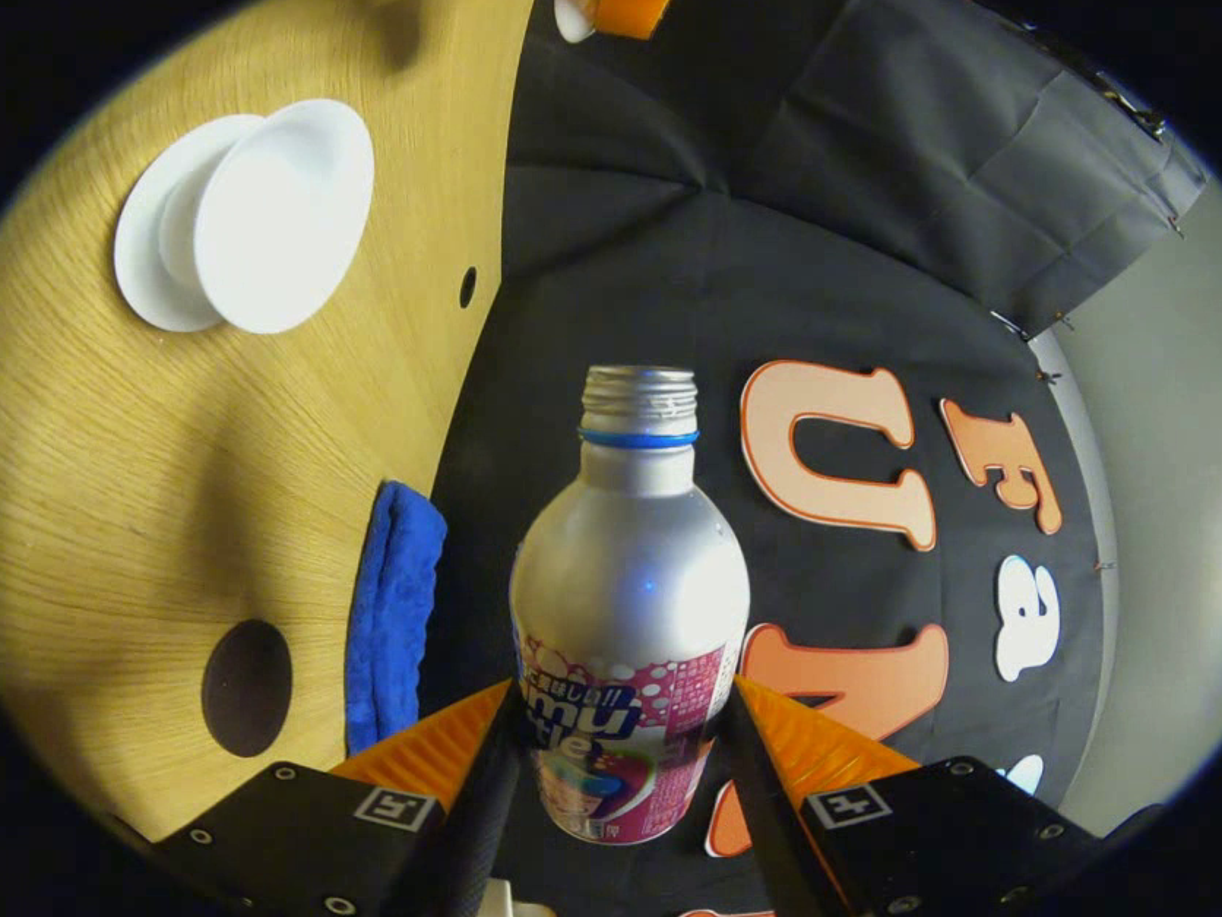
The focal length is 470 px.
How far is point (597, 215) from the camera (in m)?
0.61
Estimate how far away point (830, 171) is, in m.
0.61
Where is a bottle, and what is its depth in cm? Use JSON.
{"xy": [630, 582], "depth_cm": 9.1}
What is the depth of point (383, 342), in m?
0.33
